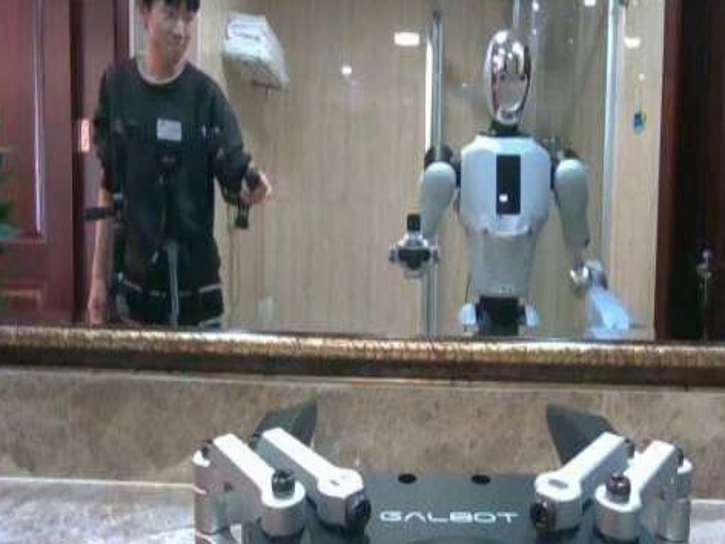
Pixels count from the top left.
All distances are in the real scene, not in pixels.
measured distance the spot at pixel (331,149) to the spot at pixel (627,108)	1.44 m.
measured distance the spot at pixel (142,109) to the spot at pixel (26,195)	0.67 m.
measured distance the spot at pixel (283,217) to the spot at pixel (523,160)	1.48 m.
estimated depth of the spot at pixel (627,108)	1.94 m.
